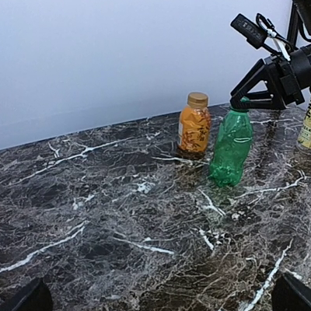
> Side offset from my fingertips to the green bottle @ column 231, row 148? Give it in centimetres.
11.5 centimetres right
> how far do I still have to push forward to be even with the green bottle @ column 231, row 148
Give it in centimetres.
32.2 centimetres
